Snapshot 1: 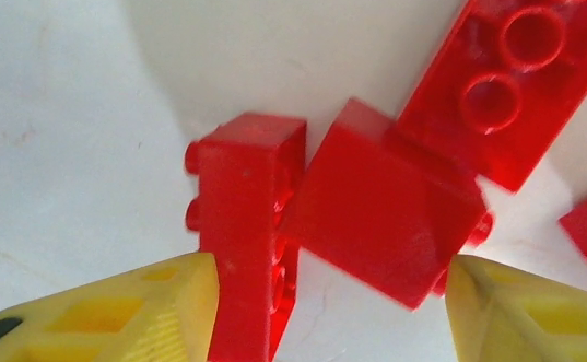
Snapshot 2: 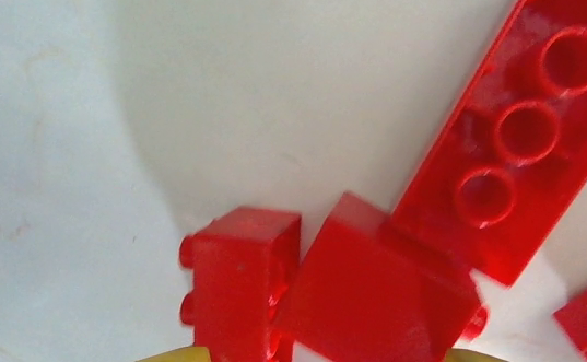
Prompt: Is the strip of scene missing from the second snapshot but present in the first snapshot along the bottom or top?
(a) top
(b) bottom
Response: b

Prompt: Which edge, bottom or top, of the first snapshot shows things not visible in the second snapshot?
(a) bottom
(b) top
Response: a

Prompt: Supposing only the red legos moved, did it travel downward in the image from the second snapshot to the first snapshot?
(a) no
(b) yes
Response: a

